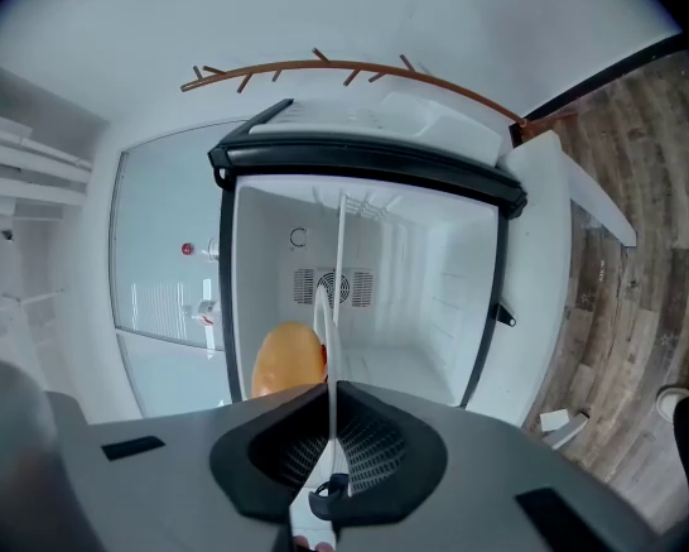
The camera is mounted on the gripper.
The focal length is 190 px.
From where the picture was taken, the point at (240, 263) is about 262 millimetres away.
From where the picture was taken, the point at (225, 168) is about 209 millimetres away.
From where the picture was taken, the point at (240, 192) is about 241 millimetres away.
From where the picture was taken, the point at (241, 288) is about 268 millimetres away.
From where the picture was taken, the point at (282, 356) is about 127 millimetres away.
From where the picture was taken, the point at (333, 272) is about 459 millimetres away.
